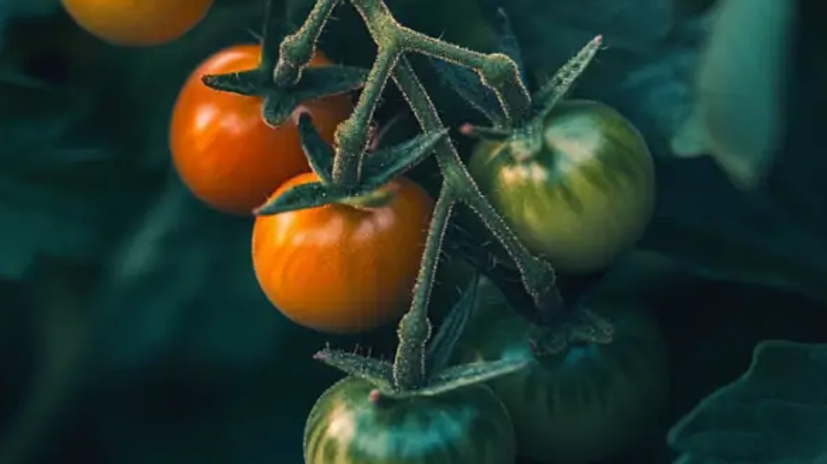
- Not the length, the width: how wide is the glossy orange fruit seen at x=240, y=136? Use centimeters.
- ~2.6 cm.
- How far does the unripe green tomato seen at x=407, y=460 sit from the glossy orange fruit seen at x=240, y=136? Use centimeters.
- ~5.3 cm.
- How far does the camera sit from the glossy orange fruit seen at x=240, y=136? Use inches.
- ~12.6 in.
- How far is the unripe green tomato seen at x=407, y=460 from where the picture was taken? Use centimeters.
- ~29.8 cm.
